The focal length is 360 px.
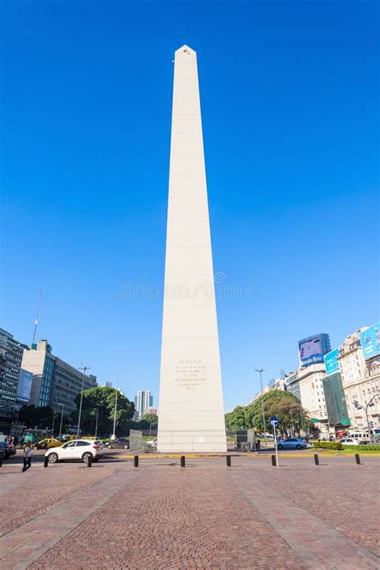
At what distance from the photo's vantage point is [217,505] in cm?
987

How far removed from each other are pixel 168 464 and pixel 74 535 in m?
16.5

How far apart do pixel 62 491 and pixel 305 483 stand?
9.06 metres

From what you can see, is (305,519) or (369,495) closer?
(305,519)

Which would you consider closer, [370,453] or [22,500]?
[22,500]

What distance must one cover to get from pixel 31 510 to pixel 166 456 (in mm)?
19303

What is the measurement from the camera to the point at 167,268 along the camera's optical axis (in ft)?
115

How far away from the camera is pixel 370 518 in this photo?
836 cm

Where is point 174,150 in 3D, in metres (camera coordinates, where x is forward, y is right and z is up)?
(40.12, -1.72, 14.82)

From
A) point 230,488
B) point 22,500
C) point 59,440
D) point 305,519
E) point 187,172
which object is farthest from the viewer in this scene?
point 59,440

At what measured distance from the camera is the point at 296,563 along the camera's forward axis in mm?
5625

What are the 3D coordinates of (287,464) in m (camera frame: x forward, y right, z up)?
(22.38, 5.98, -11.02)

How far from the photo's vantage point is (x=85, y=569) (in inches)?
213

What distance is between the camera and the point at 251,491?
12031 mm

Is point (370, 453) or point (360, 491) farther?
point (370, 453)

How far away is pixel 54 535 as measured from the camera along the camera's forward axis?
711cm

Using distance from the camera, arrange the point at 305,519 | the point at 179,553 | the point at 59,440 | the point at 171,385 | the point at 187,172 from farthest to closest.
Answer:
the point at 59,440, the point at 187,172, the point at 171,385, the point at 305,519, the point at 179,553

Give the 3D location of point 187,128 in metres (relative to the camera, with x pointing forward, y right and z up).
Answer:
(41.06, -0.23, 17.61)

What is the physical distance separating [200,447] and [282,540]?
83.3 feet

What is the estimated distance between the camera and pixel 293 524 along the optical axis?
7773 mm

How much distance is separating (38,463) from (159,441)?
32.9 feet

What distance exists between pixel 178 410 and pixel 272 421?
851cm

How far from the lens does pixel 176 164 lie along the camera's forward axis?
3934 cm
